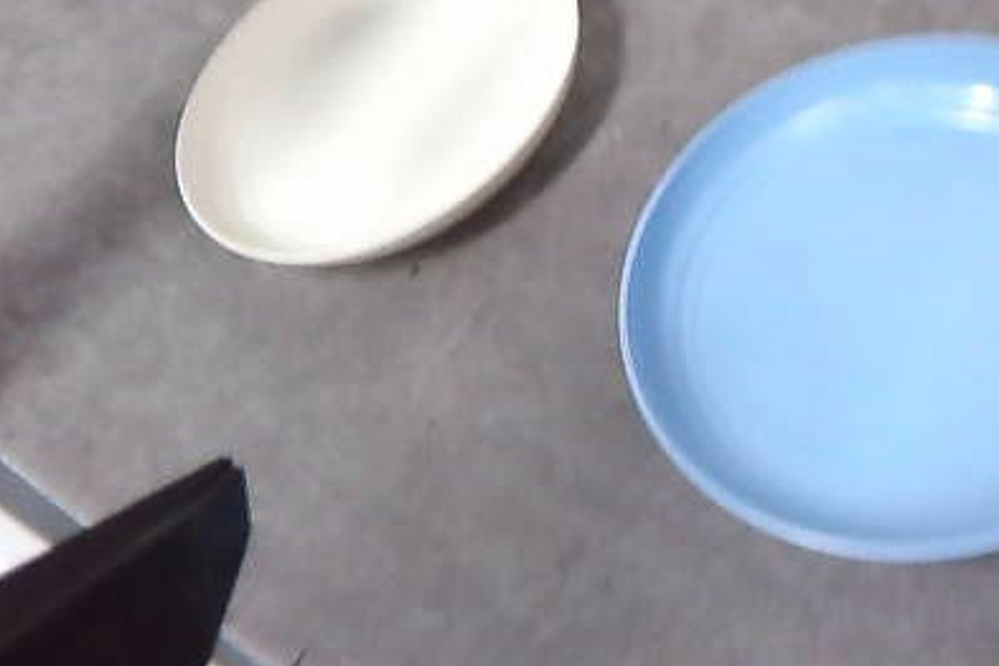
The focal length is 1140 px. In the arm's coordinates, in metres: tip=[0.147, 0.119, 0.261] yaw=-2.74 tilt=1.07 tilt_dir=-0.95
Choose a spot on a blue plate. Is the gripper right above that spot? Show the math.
Blue plate: pixel (931, 273)
Spot straight below the gripper: below the image
Gap right in the image ≈ 0.010 m
Gap up in the image ≈ 0.177 m
Image right, in the arm's axes = (cos(yaw), sin(yaw)) = (cos(-2.74), sin(-2.74)) = (-0.920, -0.391)
Image up, in the arm's axes = (-sin(yaw), cos(yaw)) = (0.391, -0.920)
Move = gap right × image right + gap up × image up = 0.010 × (-0.920, -0.391) + 0.177 × (0.391, -0.920) = (0.060, -0.167) m
New position = tip + move = (0.147, 0.119) + (0.060, -0.167) = (0.207, -0.048) m
Length of the move = √(0.060² + (-0.167)²) = 0.177 m
Lined up (within 0.02 m)? 0.177 ≥ 0.02, so no
